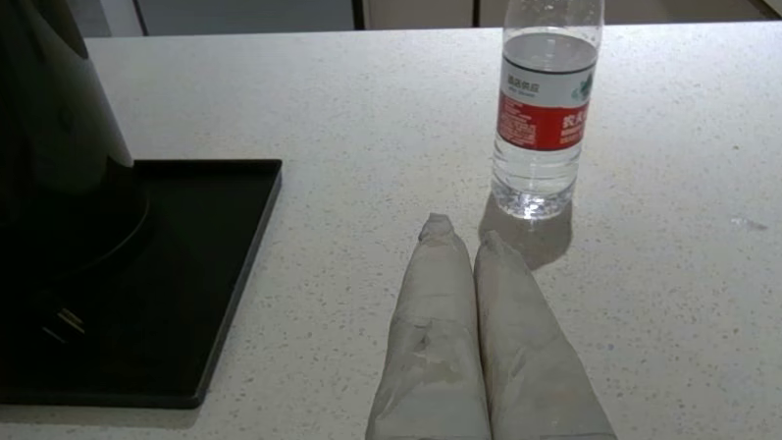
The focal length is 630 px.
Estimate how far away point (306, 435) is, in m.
0.337
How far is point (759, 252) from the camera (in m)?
0.431
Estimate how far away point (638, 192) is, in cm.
48.5
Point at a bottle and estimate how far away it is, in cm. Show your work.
Location: (555, 12)
Edges: (501, 78), (592, 86)
Size in pixels = √((592 - 501)² + (86 - 78)²) = 91 px
Real size ≈ 5.9 cm
Distance = focal length · real size / size in pixels = 630 · 5.9 / 91 = 40.8 cm
